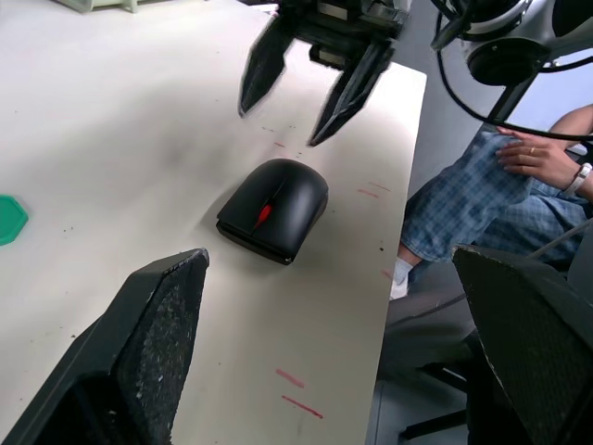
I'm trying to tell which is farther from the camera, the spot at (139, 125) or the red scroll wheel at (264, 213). the spot at (139, 125)
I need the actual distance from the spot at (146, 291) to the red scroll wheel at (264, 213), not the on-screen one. approx. 6.8 inches
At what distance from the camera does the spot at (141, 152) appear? approx. 11.6 inches
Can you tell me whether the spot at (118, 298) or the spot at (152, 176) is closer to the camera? the spot at (118, 298)
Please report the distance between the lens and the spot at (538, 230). approx. 33.1 inches
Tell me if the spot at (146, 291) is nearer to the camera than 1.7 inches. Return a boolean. false
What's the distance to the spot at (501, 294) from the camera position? approx. 3.2 inches
